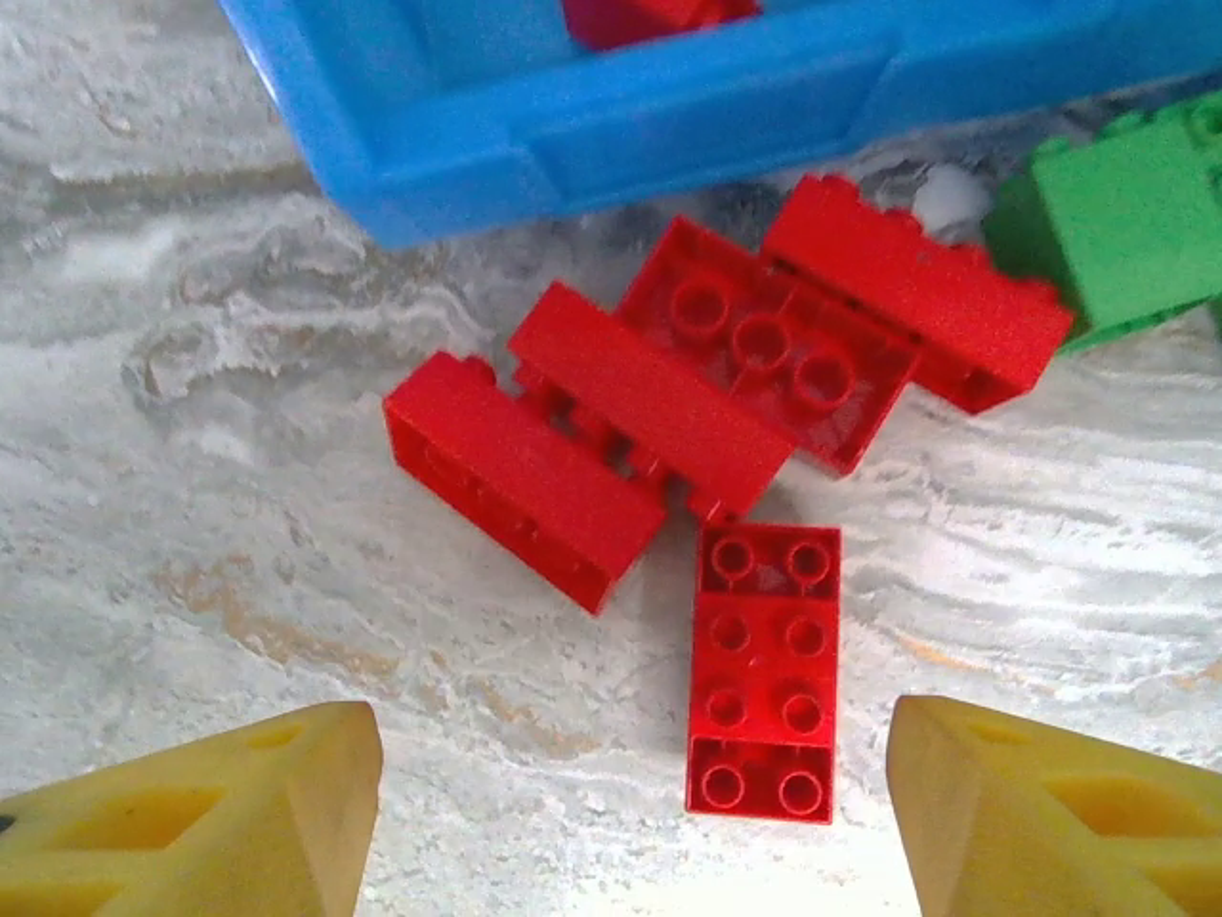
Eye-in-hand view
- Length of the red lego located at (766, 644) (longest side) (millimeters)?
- Approx. 63 millimeters.
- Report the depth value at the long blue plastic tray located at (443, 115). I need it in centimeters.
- Approx. 14.4 centimeters.
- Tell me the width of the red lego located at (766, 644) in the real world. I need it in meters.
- Approx. 0.031 meters.
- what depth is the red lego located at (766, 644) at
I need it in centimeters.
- Approx. 16.3 centimeters.
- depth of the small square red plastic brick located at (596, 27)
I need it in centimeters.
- Approx. 18.7 centimeters.
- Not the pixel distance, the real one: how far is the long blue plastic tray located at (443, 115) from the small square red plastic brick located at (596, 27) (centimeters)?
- Approx. 6.6 centimeters.
